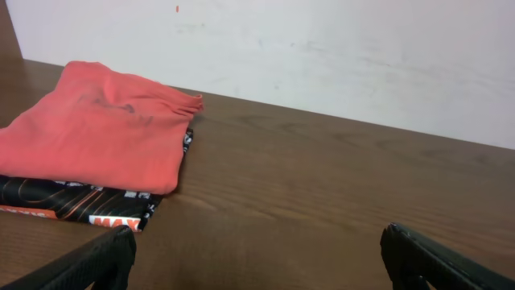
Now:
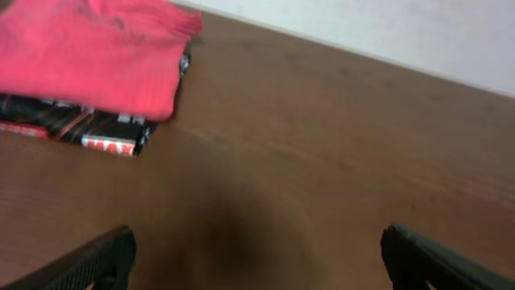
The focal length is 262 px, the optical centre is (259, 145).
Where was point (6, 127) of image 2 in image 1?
[18, 210]
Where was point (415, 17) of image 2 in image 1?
[393, 84]
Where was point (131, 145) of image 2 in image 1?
[137, 219]
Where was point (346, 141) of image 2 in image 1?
[347, 201]
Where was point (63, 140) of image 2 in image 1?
[71, 219]
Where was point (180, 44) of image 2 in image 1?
[184, 123]
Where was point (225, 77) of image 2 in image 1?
[226, 149]
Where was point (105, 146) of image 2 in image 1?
[112, 222]
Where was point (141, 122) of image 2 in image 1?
[146, 197]
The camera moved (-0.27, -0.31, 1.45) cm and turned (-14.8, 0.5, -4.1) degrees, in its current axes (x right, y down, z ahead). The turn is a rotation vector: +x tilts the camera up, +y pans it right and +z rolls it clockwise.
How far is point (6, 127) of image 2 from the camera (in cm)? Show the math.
Match in image 1: (18, 210)
Lens distortion: small
Corrected for the turn = (18, 210) rotated by (14.8, -0.5, 4.1) degrees = (17, 124)
Shift in x = 17 - 6 = 11 px
Pixels from centre = 17 - 259 = -242 px
Depth = (focal length * move right - pixels from centre * move ahead) / shift = (262 * (-0.27) - (-242) * 1.45) / 11 = (-70.74 - (-350.9)) / 11 = 280.16 / 11 = 25.5 cm
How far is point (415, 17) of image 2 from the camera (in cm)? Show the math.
Match in image 1: (393, 84)
Lens distortion: small
Corrected for the turn = (393, 84) rotated by (14.8, -0.5, 4.1) degrees = (410, 18)
Shift in x = 410 - 415 = -5 px, too small to triangulate
Estimated depth ≈ 51.5 cm
